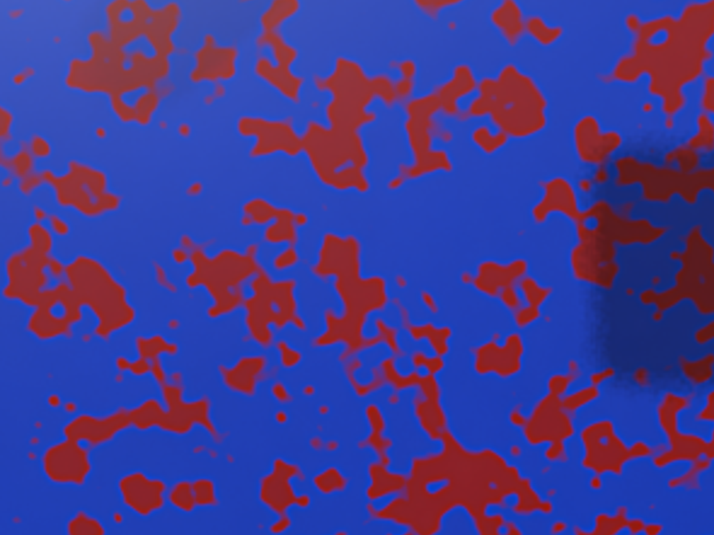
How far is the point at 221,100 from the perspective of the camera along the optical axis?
0.248 m

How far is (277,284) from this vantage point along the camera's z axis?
25.8cm

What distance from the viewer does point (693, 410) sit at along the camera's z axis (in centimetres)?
26.5

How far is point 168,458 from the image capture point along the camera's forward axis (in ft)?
0.883

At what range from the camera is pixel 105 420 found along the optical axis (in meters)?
0.267

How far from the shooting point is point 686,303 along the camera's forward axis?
10.19 inches

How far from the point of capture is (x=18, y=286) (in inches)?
10.20

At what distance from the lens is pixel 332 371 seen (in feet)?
0.864

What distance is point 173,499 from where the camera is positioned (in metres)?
0.272
